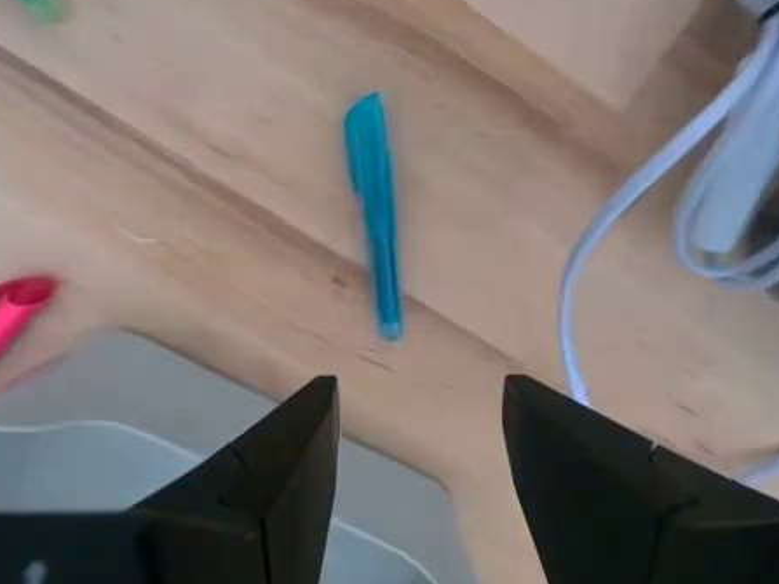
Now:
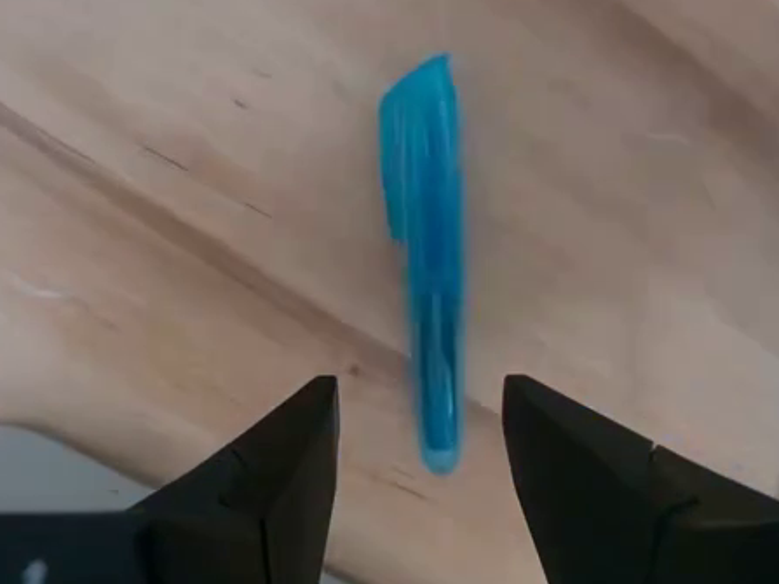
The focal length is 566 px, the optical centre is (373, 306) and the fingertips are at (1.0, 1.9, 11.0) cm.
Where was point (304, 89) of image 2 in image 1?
[300, 111]
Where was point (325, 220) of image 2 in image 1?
[315, 187]
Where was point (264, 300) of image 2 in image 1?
[280, 238]
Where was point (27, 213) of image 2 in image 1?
[137, 189]
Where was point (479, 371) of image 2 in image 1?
[410, 276]
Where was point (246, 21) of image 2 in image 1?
[268, 75]
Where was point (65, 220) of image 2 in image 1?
[160, 193]
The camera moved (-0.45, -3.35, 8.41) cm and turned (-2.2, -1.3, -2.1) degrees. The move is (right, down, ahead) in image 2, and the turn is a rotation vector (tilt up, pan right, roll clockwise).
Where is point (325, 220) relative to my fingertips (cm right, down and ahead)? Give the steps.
In image 1: (315, 187)
Lens distortion: small
Corrected for the turn = (315, 187) rotated by (2.2, 1.3, 2.1) degrees = (332, 163)
Shift in y = 163 − 220 = -57 px
Pixels from centre = 163 − 306 = -143 px
Depth = (focal length × move down − pixels from centre × move ahead) / shift = (566 × (-3.35) − (-143) × 8.41) / (-57) = (-1896.1 − (-1202.63)) / (-57) = -693.47 / (-57) = 12.2 cm
Right of the camera = (x − centre x) × depth / focal length = (325 − 373) × 12.2 / 566 = -1.0 cm
Down from the camera = (y − centre y) × depth / focal length = (220 − 306) × 12.2 / 566 = -1.9 cm
From the fingertips = (right, down, depth) − fingertips = (-1.0, -1.9, 12.2) − (1.0, 1.9, 11.0) = (-2.0, -3.8, 1.2) cm
Between the fingers? no
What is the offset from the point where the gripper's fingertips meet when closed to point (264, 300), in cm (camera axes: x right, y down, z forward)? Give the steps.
In image 1: (280, 238)
Lens distortion: small
Corrected for the turn = (280, 238) rotated by (2.2, 1.3, 2.1) degrees = (296, 213)
Shift in y = 213 − 300 = -87 px
Pixels from centre = 213 − 306 = -93 px
Depth = (focal length × move down − pixels from centre × move ahead) / shift = (566 × (-3.35) − (-93) × 8.41) / (-87) = (-1896.1 − (-782.13)) / (-87) = -1113.97 / (-87) = 12.8 cm
Right of the camera = (x − centre x) × depth / focal length = (264 − 373) × 12.8 / 566 = -2.5 cm
Down from the camera = (y − centre y) × depth / focal length = (300 − 306) × 12.8 / 566 = -0.1 cm
From the fingertips = (right, down, depth) − fingertips = (-2.5, -0.1, 12.8) − (1.0, 1.9, 11.0) = (-3.5, -2.0, 1.8) cm
Between the fingers? no
